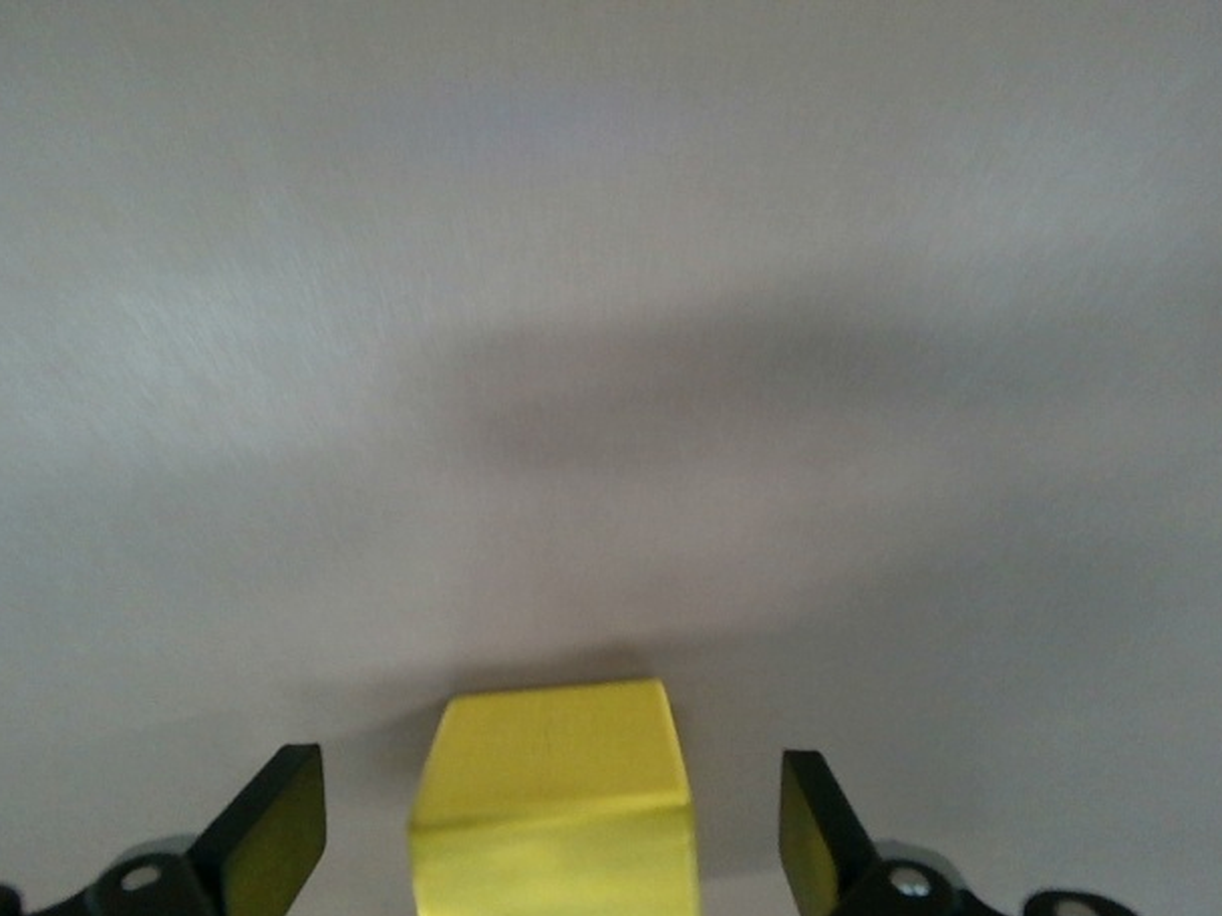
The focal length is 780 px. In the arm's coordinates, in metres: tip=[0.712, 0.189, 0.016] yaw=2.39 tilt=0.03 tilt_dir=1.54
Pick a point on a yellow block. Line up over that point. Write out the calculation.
Yellow block: pixel (556, 826)
Spot straight below the gripper: (559, 769)
Offset right in the picture ≈ 0.000 m
Offset up in the picture ≈ 0.007 m (measured in the arm's xy plane; from this camera angle, the point appears below the landing spot)
Picture right, in the arm's axes = (cos(yaw), sin(yaw)) = (cos(2.39), sin(2.39)) = (-0.731, 0.683)
Picture up, in the arm's axes = (-sin(yaw), cos(yaw)) = (-0.683, -0.731)
Move = offset right · picture right + offset up · picture up = 0.000 · (-0.731, 0.683) + 0.007 · (-0.683, -0.731) = (-0.005, -0.005) m
Target = tip + move = (0.712, 0.189) + (-0.005, -0.005) = (0.707, 0.184) m
Distance to move = √((-0.005)² + (-0.005)²) = 0.007 m
Lined up before the move (within 0.02 m)? 0.007 < 0.02, so yes
